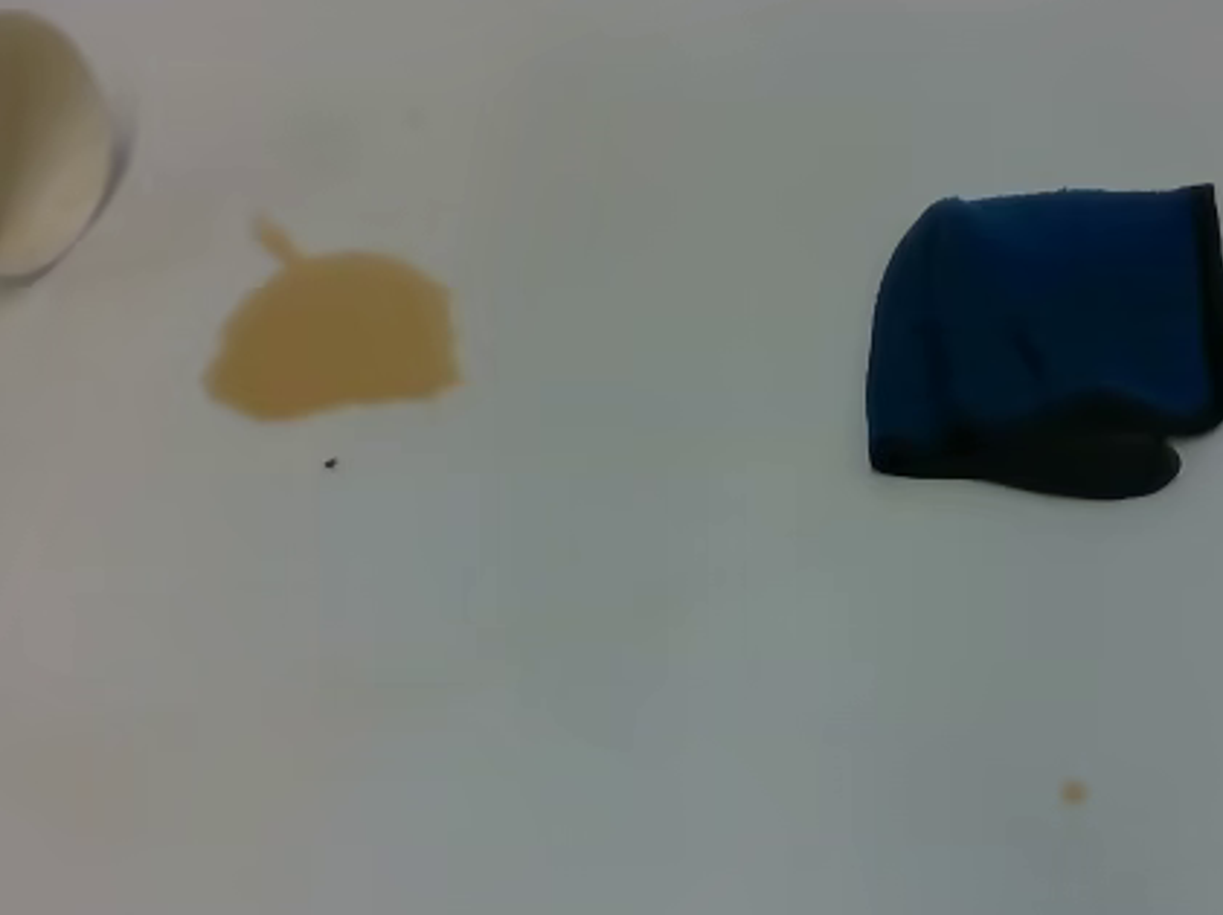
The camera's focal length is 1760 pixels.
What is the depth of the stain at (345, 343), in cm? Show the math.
Actual size ~ 8.4 cm
Edge pixels: (236, 312), (456, 376)
Apparent size = sqrt((456 - 236)**2 + (376 - 312)**2) = 229 px
Distance from the camera = focal length * actual size / apparent size = 1760 * 8.4 / 229 = 64.6 cm
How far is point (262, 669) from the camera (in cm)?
54.5
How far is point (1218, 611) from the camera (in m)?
0.55
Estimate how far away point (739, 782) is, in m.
0.52
